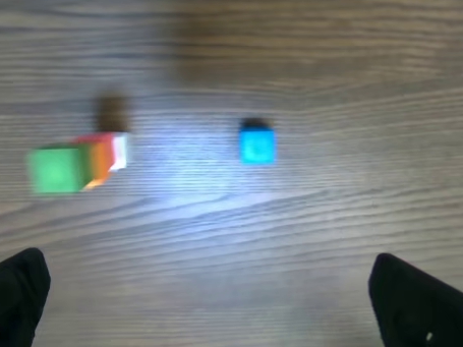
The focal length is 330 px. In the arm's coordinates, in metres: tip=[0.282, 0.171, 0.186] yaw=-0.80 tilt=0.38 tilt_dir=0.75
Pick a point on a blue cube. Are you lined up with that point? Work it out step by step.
Blue cube: at (256, 145)
Where the gripper would land: (225, 151)
Offset right in the image: about 0.025 m
Offset up in the image: about 0.009 m
Image right, in the arm's axes = (cos(yaw), sin(yaw)) = (cos(-0.80), sin(-0.80)) = (0.697, -0.717)
Image up, in the arm's axes = (-sin(yaw), cos(yaw)) = (0.717, 0.697)
Move = offset right * image right + offset up * image up = 0.025 * (0.697, -0.717) + 0.009 * (0.717, 0.697) = (0.024, -0.012) m
Goal = tip + move = (0.282, 0.171) + (0.024, -0.012) = (0.306, 0.159) m
Distance to move = sqrt(0.024^2 + (-0.012)^2) = 0.027 m
Lined up (within 0.02 m)? 0.027 >= 0.02, so no
